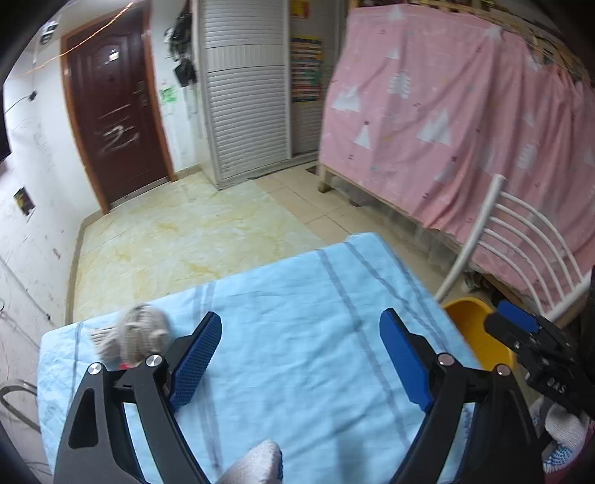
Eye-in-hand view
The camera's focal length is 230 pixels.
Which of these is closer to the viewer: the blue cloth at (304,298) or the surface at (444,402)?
surface at (444,402)

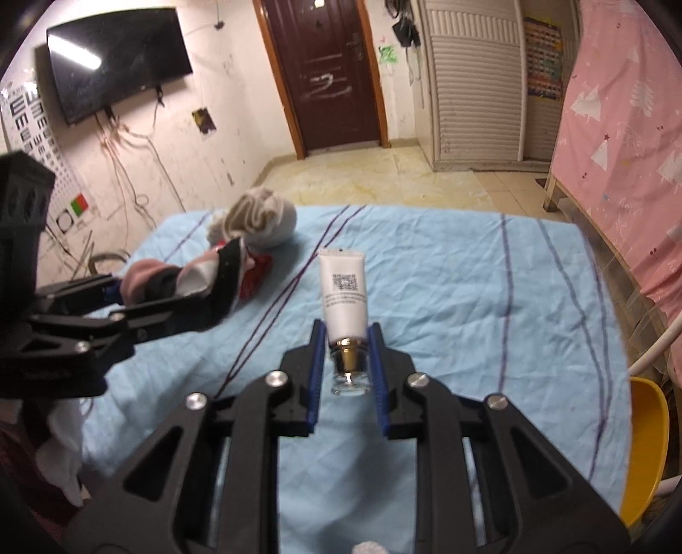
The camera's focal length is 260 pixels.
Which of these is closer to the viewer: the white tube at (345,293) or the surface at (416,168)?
white tube at (345,293)

